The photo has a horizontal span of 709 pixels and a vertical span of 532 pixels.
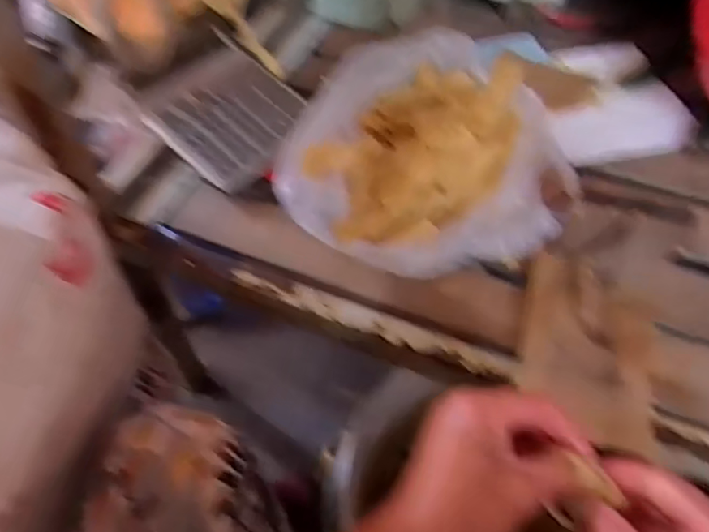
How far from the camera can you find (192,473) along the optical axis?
28.0cm

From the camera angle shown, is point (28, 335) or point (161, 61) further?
point (161, 61)

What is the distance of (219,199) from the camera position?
48.9cm

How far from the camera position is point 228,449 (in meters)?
0.300

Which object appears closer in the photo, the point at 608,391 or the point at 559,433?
the point at 559,433

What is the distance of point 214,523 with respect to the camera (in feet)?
0.903

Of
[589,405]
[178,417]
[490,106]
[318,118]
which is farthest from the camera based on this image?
[490,106]

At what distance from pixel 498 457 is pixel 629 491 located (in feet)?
0.269

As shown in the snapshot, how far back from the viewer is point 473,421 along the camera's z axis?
0.886 feet

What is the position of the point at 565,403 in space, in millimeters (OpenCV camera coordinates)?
(141, 91, 364)

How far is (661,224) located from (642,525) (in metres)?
0.192

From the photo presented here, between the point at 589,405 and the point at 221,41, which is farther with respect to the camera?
the point at 221,41

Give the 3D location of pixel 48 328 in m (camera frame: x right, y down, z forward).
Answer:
(-0.138, 0.028, 0.247)

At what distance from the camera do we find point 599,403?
35.9cm

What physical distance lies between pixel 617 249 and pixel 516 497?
0.213 m

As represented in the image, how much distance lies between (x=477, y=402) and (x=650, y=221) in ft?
0.648

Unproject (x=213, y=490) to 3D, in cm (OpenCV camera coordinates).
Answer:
(-7.2, 11.5, 28.0)

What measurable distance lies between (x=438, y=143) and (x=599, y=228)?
0.139 meters

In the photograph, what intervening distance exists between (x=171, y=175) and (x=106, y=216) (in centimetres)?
6.9

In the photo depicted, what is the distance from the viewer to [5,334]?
0.700 feet

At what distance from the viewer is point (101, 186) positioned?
473 mm

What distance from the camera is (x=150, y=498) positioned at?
0.269 meters

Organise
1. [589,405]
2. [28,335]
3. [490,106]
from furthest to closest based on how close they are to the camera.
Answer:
[490,106] > [589,405] > [28,335]
